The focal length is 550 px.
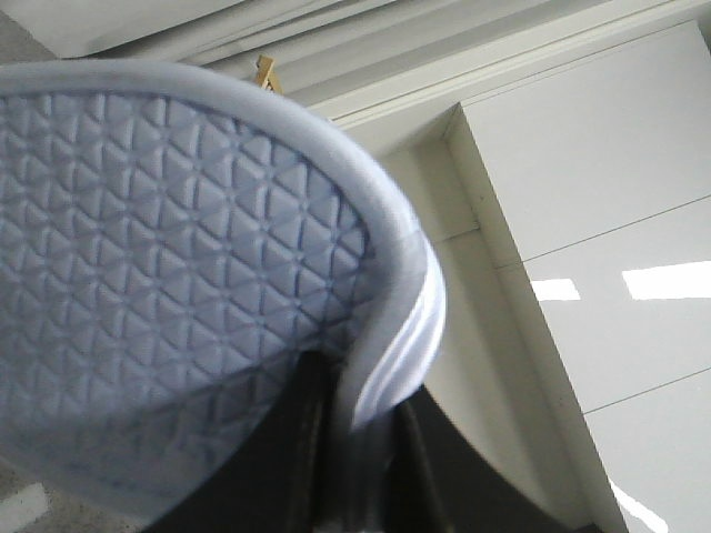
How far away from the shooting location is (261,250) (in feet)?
0.362

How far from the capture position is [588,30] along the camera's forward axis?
119.1 centimetres

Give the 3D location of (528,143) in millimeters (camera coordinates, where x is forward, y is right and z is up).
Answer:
(1265, 395, 232)

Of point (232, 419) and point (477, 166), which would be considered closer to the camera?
point (232, 419)

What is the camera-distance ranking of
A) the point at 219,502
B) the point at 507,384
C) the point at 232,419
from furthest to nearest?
the point at 507,384
the point at 232,419
the point at 219,502

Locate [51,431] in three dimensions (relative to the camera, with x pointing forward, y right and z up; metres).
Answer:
(0.121, -0.066, -0.041)

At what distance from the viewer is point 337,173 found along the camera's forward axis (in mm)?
106

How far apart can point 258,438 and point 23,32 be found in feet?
2.420

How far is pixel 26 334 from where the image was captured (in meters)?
0.120

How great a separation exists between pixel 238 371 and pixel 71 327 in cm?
3.9

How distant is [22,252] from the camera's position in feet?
0.394

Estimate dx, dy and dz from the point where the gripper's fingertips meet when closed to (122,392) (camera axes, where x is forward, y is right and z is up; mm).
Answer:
(1, -49, 1)

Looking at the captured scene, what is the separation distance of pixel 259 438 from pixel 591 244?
124.5 centimetres

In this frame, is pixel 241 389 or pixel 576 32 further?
pixel 576 32

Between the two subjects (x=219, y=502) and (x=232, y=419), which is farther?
(x=232, y=419)

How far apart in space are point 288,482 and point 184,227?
0.198 feet

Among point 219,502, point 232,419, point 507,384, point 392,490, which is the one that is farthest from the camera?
point 507,384

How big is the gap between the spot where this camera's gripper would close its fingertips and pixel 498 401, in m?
1.474

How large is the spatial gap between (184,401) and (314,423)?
4.0 cm

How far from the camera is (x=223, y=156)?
11.1 centimetres

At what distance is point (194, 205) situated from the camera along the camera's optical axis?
0.112 m

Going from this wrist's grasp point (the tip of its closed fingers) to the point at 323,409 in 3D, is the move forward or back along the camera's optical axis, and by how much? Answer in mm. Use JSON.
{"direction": "back", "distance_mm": 25}

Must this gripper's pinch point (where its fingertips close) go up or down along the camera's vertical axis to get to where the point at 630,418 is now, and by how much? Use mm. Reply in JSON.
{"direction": "down", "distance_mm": 333}

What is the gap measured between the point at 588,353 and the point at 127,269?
4.057 feet

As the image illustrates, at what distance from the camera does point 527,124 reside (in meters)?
1.271

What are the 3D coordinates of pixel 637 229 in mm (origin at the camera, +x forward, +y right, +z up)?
(1191, 606, 33)

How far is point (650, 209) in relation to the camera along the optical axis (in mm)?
1190
